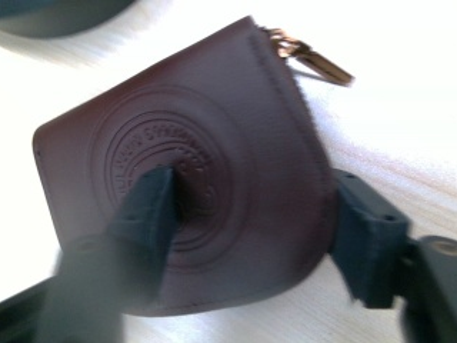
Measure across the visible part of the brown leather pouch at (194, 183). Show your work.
Real span ≈ 8.7 cm
Opposite edges: (160, 63), (229, 305)
Apparent span = √((229 - 160)² + (305 - 63)²) = 252 px
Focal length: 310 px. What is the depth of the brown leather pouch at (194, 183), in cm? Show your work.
Depth = focal length × real span / apparent span = 310 × 8.7 / 252 = 10.7 cm
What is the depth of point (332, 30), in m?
0.113
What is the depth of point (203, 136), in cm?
10.1
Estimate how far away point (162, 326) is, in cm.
15.0
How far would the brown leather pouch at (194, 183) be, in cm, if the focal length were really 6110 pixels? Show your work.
Depth = focal length × real span / apparent span = 6110 × 8.7 / 252 = 210.9 cm
